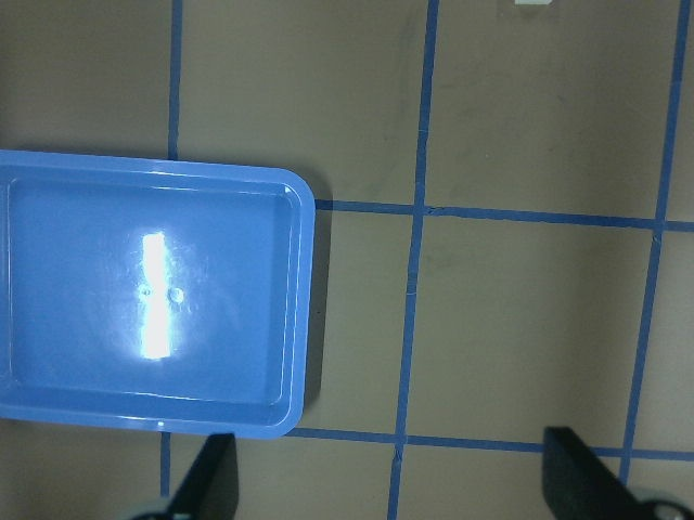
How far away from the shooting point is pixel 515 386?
51.7 centimetres

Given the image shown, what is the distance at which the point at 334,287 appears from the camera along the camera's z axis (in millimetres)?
508

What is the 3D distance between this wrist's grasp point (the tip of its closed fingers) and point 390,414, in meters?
0.379

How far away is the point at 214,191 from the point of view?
1.626ft

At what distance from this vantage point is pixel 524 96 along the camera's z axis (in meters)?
0.483

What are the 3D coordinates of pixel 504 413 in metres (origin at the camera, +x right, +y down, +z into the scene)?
(0.157, 0.163, 0.521)

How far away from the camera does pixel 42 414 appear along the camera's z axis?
0.494m

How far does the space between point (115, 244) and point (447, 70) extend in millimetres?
370

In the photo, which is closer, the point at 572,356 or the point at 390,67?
the point at 390,67

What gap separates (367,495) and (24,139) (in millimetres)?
506

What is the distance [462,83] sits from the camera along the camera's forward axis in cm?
48.3

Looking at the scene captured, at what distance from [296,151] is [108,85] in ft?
0.635

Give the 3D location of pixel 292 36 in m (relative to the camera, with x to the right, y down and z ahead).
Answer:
(-0.059, -0.211, 0.480)

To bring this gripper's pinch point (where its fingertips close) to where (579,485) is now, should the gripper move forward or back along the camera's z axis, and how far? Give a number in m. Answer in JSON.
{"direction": "back", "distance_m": 0.037}

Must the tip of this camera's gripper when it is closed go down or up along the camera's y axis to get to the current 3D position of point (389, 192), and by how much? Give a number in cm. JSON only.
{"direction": "up", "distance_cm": 12.4}

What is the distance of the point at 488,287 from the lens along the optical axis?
1.659 feet

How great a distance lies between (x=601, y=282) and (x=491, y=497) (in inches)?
10.02

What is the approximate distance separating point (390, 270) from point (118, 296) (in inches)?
10.96

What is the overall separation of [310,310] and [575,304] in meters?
0.268

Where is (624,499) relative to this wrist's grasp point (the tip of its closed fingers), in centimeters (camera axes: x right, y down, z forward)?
(4.9, -0.6, -4.9)

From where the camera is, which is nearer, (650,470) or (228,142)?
(228,142)

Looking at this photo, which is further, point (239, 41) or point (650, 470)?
point (650, 470)

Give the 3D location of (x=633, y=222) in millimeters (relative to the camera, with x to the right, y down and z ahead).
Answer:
(278, -34, 496)

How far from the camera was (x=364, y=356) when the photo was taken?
51.6 centimetres

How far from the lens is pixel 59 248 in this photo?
0.506m
